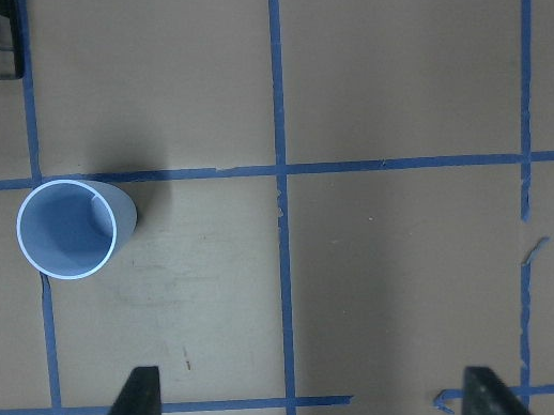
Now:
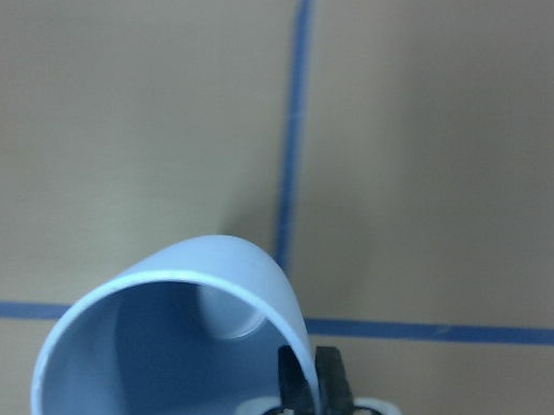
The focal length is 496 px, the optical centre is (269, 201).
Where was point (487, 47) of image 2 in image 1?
out of view
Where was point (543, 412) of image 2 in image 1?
[463, 205]
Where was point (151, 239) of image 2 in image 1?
[212, 122]
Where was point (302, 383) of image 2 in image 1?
on the gripper
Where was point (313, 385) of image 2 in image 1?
on the gripper
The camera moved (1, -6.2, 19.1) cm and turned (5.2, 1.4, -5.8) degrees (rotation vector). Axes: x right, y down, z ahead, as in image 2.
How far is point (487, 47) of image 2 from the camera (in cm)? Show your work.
Same point in image 1: out of view, so can't triangulate
Depth by eye: about 30.0 cm
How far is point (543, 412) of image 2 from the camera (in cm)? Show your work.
Same point in image 1: (463, 205)
Lens distortion: small
Without the rotation = (463, 205) rotated by (-5.2, -1.4, 5.8) degrees = (447, 269)
Parallax in y = 269 - 412 = -143 px
Pixels from centre = 269 - 201 = 68 px
Depth = (focal length * move down - pixels from centre * move ahead) / parallax = (496 * (-6.2) - 68 * 19.1) / (-143) = (-3075.2 - 1298.8) / (-143) = -4374 / (-143) = 30.6 cm
